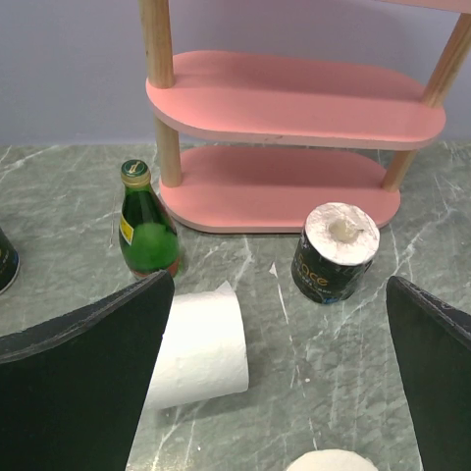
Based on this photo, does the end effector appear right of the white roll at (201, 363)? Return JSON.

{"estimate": true}

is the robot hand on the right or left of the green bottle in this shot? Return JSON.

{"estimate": "right"}

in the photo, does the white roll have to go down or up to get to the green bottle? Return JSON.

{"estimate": "up"}

